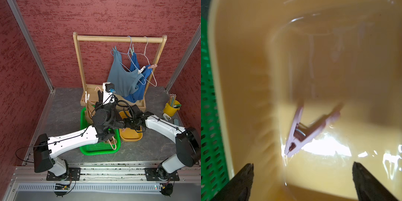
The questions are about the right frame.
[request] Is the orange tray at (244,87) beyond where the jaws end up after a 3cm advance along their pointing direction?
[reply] yes
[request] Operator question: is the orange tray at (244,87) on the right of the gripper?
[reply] no
